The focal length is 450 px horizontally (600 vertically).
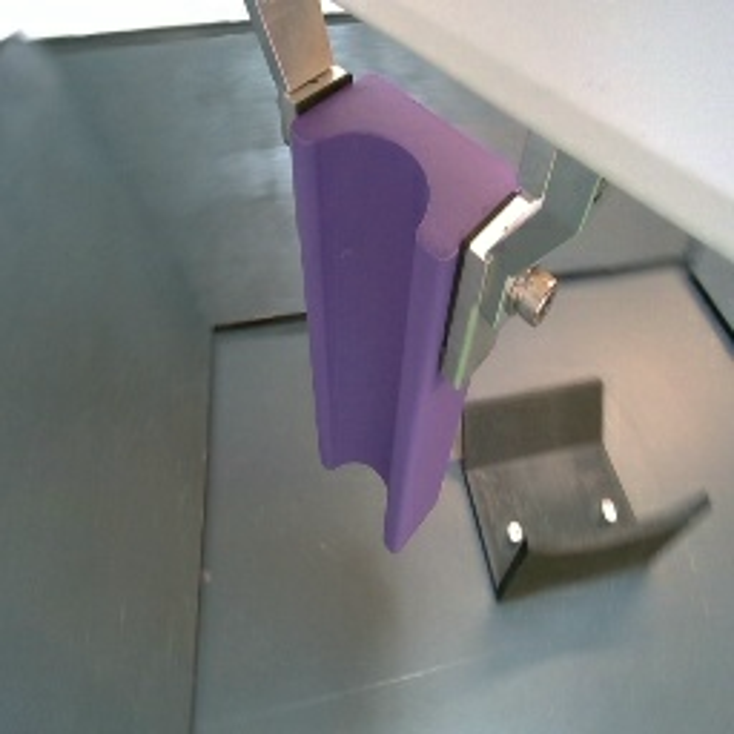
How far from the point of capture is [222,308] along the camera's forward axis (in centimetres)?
42.4

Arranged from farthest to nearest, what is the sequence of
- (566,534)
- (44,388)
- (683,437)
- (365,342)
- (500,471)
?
1. (683,437)
2. (500,471)
3. (566,534)
4. (44,388)
5. (365,342)

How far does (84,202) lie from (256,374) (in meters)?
0.173

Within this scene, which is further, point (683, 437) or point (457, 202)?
point (683, 437)

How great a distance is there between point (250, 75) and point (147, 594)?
1.102ft

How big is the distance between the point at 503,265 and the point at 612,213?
0.443 metres

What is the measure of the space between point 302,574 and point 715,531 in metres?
0.316

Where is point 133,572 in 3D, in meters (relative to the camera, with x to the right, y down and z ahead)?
(-0.141, 0.095, 0.280)

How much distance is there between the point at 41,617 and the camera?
0.234 m

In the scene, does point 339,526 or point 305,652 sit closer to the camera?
point 305,652

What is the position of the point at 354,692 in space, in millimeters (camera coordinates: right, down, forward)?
(-3, 157, 289)

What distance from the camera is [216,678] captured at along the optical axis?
292mm

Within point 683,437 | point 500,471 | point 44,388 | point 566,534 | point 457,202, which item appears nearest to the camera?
point 457,202

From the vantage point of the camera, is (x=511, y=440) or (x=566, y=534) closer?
(x=566, y=534)

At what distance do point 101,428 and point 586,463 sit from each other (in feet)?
1.189

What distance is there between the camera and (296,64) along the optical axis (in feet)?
0.426

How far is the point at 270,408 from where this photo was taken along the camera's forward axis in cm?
39.2

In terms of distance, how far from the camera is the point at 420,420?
15.9cm

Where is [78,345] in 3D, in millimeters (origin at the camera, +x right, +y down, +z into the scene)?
(-193, -13, 307)

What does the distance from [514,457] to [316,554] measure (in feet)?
0.548

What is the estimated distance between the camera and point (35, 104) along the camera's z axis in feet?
1.172

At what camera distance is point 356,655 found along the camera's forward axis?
0.300 m

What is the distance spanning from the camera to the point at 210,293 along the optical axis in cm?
42.1
